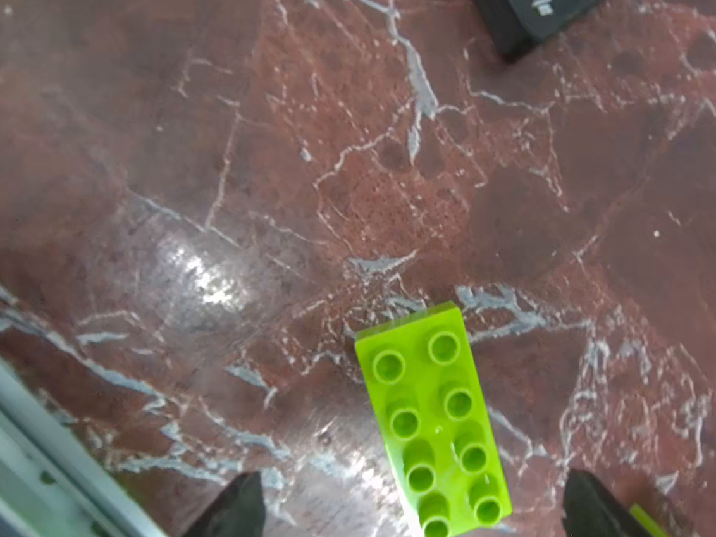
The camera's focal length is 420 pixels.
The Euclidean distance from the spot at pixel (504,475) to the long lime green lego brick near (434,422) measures 3.6 centimeters.
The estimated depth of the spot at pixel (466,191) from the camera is 12.4 centimeters.
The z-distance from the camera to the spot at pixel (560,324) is 13.0 centimeters.
